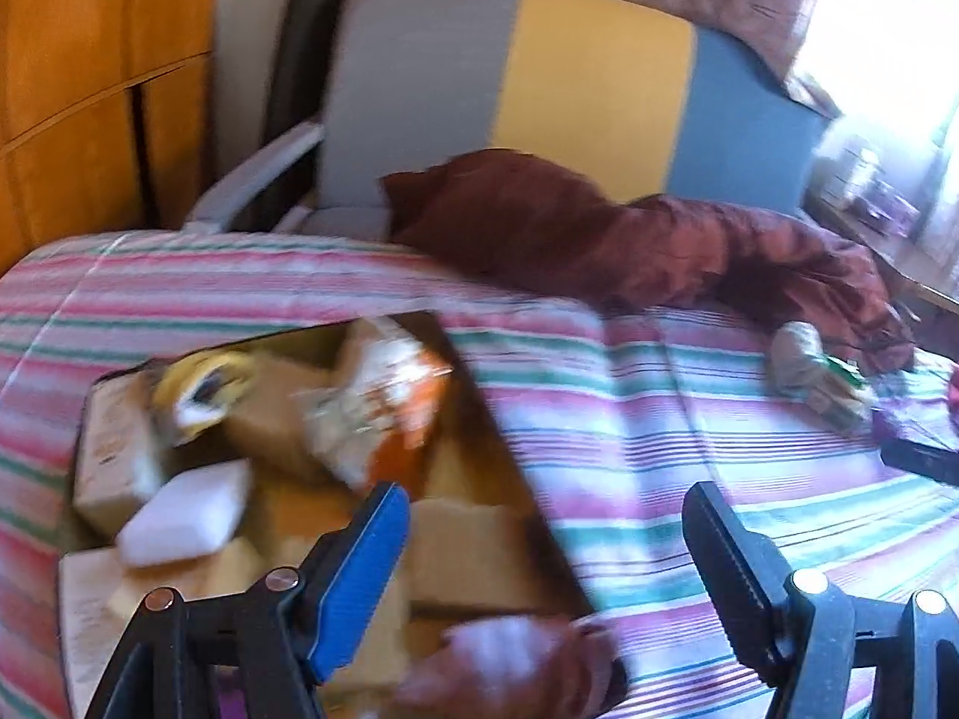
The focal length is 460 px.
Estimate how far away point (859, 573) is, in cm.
27.5
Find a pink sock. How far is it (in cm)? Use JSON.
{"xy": [512, 653], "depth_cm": 16.9}
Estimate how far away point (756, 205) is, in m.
0.958
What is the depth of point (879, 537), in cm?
30.6
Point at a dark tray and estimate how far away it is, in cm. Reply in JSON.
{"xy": [549, 556], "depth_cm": 20.7}
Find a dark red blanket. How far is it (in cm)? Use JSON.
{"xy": [631, 243], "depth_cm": 38.7}
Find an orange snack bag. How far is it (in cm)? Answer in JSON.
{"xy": [400, 405], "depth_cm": 23.4}
